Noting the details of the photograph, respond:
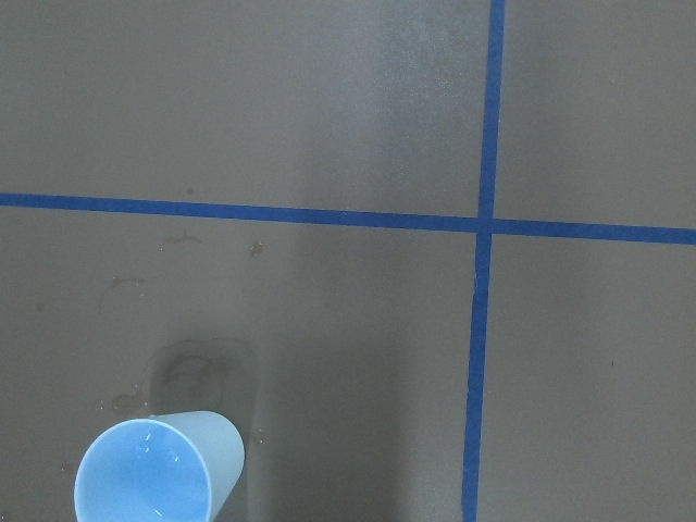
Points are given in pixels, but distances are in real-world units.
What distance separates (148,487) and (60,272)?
0.168 m

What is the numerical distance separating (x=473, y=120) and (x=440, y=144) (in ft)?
0.090

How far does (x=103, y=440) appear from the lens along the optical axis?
0.269 m

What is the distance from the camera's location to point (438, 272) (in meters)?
0.335

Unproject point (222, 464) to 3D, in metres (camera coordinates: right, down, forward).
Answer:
(-0.071, 0.116, 0.283)

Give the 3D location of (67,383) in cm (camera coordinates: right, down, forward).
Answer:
(-20.1, 8.9, 36.0)

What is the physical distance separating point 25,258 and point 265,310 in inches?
7.46

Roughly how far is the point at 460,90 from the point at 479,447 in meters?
0.238

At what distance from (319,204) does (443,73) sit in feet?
0.411

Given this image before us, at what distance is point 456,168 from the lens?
0.340 m

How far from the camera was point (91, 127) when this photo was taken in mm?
377

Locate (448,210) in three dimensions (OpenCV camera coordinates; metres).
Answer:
(0.068, -0.033, 0.338)

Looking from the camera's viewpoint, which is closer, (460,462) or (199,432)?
(199,432)

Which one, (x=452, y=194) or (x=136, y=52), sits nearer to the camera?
(x=452, y=194)

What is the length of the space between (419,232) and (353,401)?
121mm

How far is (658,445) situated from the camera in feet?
1.011

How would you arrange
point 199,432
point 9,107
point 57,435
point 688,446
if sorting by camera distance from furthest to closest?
point 9,107 → point 57,435 → point 688,446 → point 199,432

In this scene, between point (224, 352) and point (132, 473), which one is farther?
point (224, 352)

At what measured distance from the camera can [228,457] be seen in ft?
0.979

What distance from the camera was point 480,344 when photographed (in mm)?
327

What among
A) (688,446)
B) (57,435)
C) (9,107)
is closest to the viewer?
(688,446)

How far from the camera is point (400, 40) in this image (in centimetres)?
35.4

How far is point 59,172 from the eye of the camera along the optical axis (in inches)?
14.85
